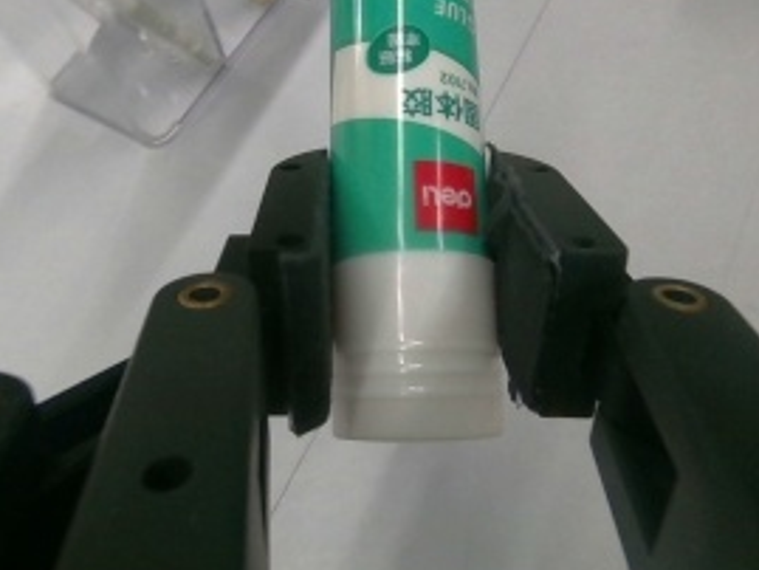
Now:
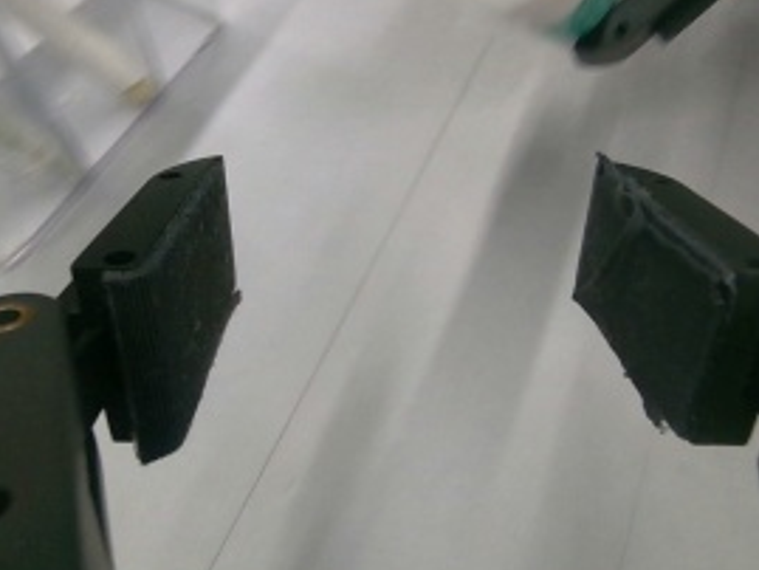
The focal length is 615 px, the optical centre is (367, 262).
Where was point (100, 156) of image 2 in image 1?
[233, 48]
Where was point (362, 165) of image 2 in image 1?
hidden
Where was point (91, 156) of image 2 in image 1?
[227, 48]
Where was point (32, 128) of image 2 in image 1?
[187, 18]
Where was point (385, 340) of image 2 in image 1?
hidden
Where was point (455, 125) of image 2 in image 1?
[548, 16]
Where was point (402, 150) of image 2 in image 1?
[498, 40]
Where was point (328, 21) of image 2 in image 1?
out of view
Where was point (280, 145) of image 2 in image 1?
hidden
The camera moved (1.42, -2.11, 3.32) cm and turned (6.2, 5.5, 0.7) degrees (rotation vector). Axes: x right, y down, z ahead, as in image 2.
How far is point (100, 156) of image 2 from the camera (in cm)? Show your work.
In image 1: (233, 48)
Lens distortion: small
Without the rotation = (233, 48) rotated by (-6.2, -5.5, -0.7) degrees = (173, 118)
Shift in x = 173 - 100 = 73 px
Pixels from centre = 173 - 367 = -194 px
Depth = (focal length × move right - pixels from centre × move ahead) / shift = (615 × 1.42 - (-194) × 3.32) / 73 = (873.3 - (-644.08)) / 73 = 1517.38 / 73 = 20.8 cm
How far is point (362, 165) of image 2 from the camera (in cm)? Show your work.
In image 1: hidden, so can't triangulate
Depth by eye ≈ 20.9 cm
